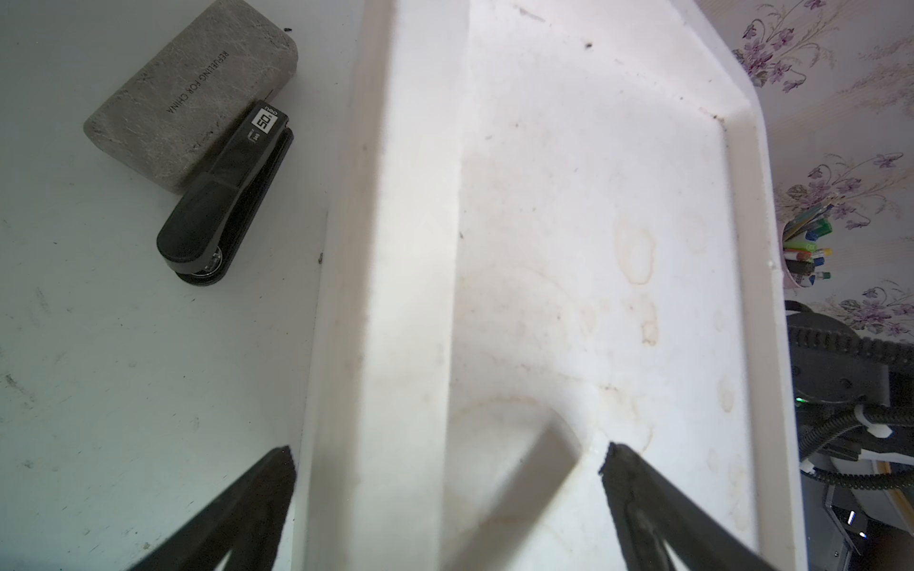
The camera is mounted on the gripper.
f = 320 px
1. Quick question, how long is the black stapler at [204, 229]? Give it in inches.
It's 5.8 in long.
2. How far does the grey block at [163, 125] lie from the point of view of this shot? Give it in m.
Looks like 0.241 m.
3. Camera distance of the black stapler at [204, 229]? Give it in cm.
Looks like 22.4 cm.
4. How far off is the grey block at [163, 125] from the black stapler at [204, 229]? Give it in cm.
Roughly 9.0 cm in a straight line.
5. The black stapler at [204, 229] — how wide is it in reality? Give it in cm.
About 5.2 cm.
